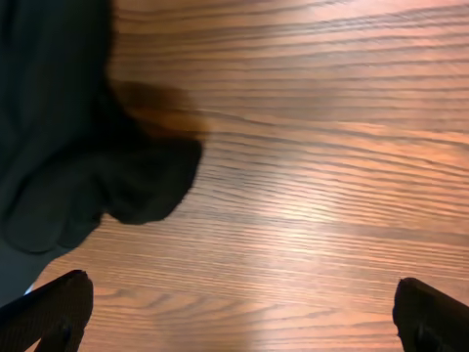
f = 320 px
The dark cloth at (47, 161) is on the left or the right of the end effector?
Looks like left.
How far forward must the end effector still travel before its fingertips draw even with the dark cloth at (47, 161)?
That'd be 9.1 cm.
